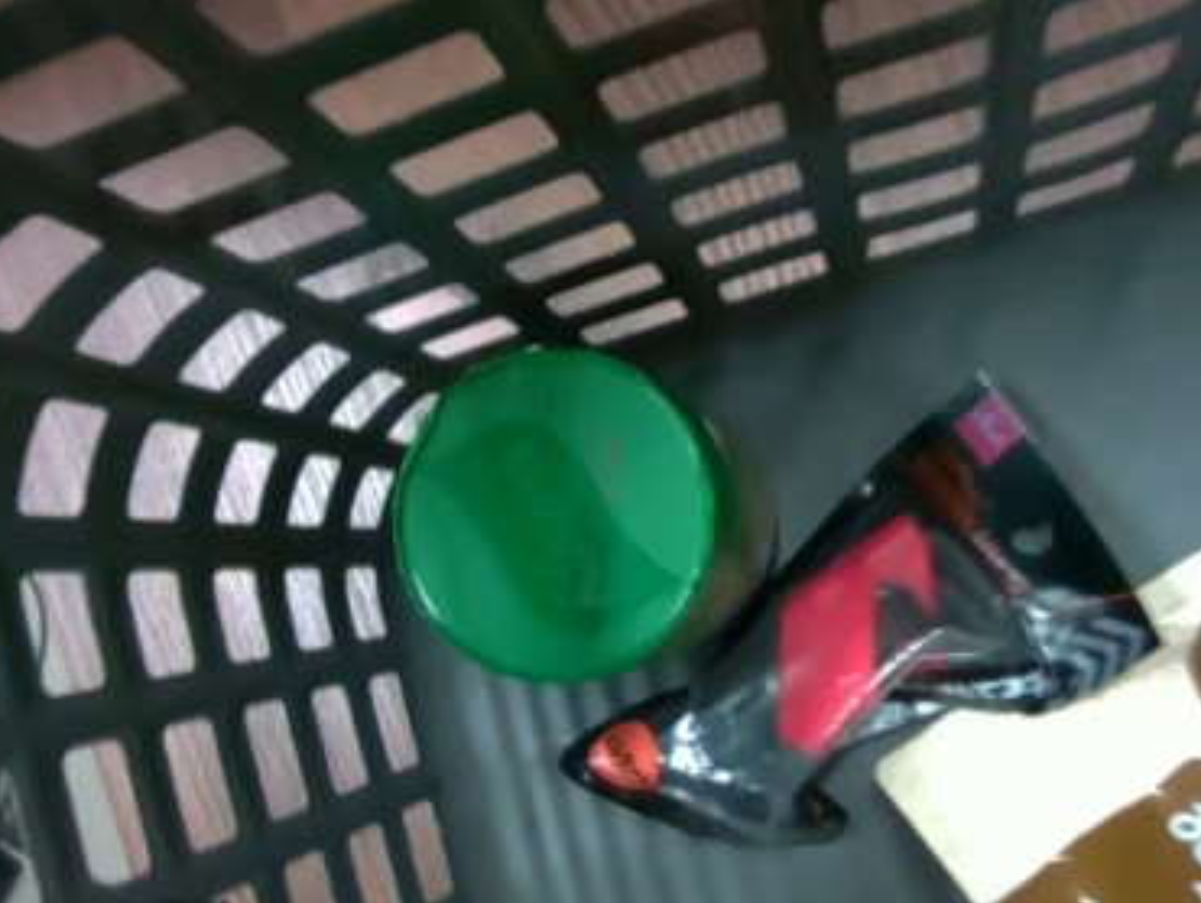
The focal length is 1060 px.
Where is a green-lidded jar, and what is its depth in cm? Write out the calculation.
Position in the image: (585, 514)
Endpoints: (477, 660), (667, 397)
Size in pixels = sqrt((667 - 477)^2 + (660 - 397)^2) = 324 px
Actual size: about 6.5 cm
Distance from the camera = focal length * actual size / size in pixels = 1060 * 6.5 / 324 = 21.3 cm
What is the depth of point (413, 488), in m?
0.216
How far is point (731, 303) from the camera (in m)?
0.267
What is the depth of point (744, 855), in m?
0.290
